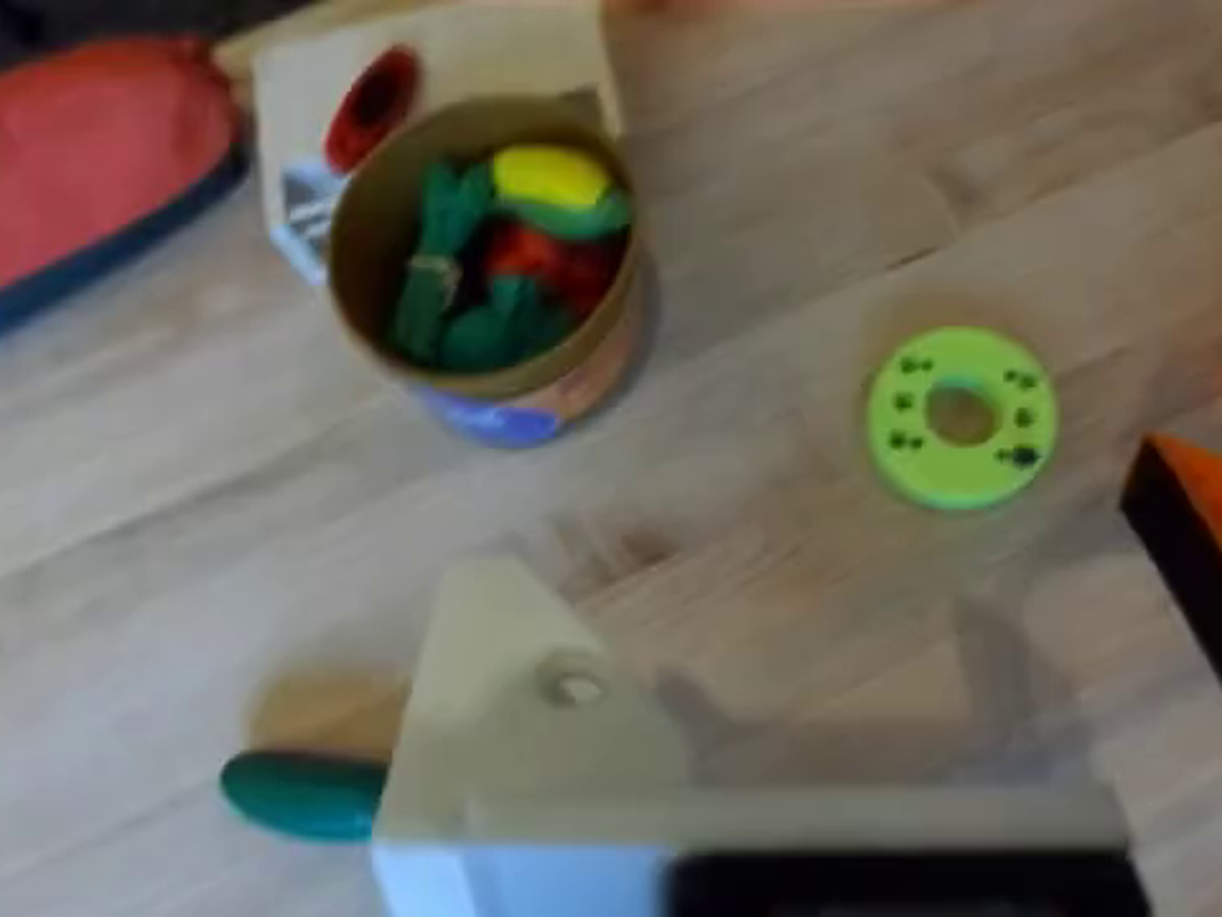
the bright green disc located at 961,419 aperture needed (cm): 9.2
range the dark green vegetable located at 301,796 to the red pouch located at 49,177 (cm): 34.1
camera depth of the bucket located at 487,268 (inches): 17.9
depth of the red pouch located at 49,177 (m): 0.478
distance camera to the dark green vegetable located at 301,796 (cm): 41.1
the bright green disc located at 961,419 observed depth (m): 0.481
